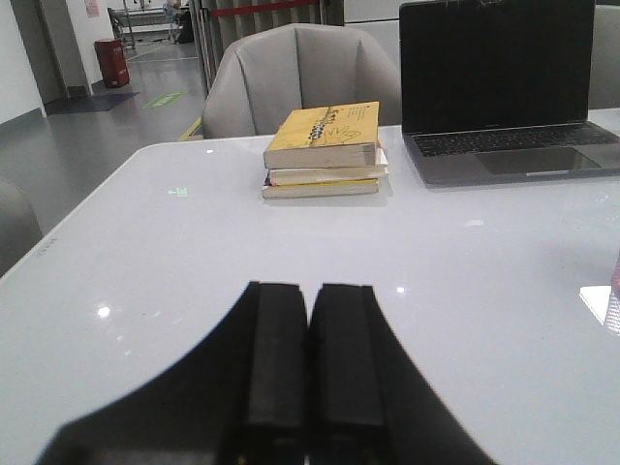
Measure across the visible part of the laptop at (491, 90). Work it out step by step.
Actual size ≈ 29.7 cm
Edge pixels: (402, 93), (588, 88)
Apparent size = √((588 − 402)² + (93 − 88)²) = 186 px
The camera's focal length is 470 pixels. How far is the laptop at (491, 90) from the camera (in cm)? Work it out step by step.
Distance = focal length × actual size ÷ apparent size = 470 × 29.7 ÷ 186 = 75.0 cm
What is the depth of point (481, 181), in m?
0.61
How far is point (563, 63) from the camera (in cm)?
76.4
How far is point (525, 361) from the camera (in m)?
0.34
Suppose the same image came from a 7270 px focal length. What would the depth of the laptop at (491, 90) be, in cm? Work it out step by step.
Distance = focal length × actual size ÷ apparent size = 7270 × 29.7 ÷ 186 = 1160.9 cm
